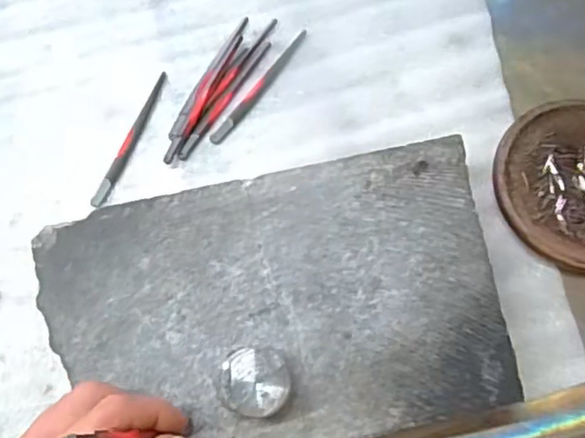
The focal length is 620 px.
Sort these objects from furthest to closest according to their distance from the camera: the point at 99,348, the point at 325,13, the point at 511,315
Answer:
the point at 325,13, the point at 511,315, the point at 99,348

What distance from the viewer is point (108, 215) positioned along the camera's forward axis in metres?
0.34

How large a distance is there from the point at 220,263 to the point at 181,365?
58 millimetres

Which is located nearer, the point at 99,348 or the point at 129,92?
the point at 99,348

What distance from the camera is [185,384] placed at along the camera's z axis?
1.064 feet

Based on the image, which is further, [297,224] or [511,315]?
[511,315]

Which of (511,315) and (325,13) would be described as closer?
(511,315)

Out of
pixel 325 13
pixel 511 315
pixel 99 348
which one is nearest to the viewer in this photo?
pixel 99 348

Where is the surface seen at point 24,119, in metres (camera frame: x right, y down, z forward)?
(-0.181, -0.068, 0.412)

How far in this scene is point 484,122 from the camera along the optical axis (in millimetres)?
422

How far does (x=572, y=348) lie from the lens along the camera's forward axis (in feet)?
1.28

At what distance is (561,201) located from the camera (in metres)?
0.41

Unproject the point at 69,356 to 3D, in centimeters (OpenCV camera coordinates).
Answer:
(-11.8, 7.3, 32.4)

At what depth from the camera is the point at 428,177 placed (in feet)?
1.16

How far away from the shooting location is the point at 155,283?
13.19 inches

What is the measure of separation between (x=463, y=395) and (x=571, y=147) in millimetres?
192

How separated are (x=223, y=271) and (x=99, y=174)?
0.13 meters

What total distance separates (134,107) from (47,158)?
0.218 feet

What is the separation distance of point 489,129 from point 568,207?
0.235 feet

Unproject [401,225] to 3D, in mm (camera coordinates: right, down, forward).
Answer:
(61, 4, 347)

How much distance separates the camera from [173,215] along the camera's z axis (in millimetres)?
343

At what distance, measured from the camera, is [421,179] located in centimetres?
35.3

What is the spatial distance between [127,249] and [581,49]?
347mm
